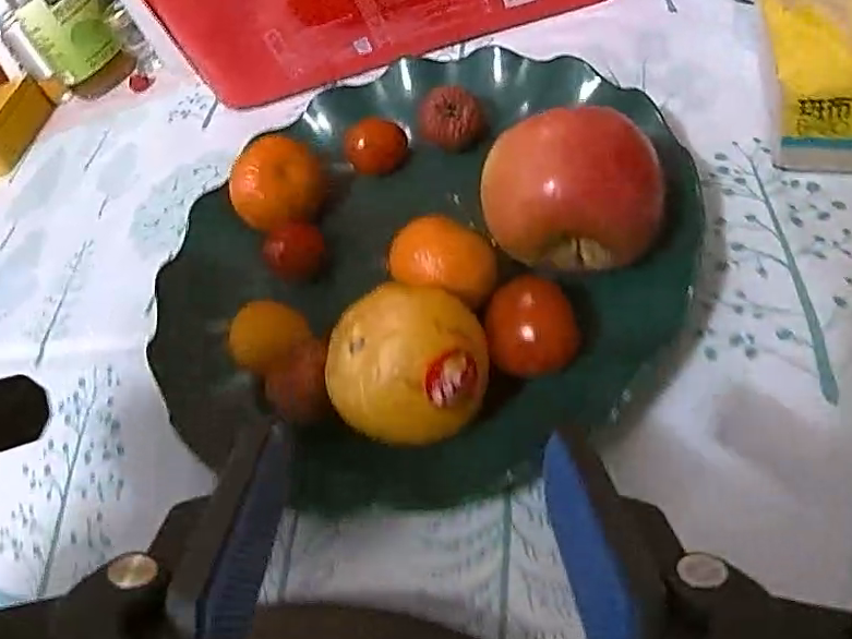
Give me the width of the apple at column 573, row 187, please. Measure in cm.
Approximately 6.6 cm.

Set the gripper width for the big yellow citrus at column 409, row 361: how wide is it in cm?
The big yellow citrus at column 409, row 361: about 5.3 cm.

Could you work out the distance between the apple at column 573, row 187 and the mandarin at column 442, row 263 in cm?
About 5.2 cm, straight-line.

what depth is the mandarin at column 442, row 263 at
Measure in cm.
I'd estimate 23.1 cm.

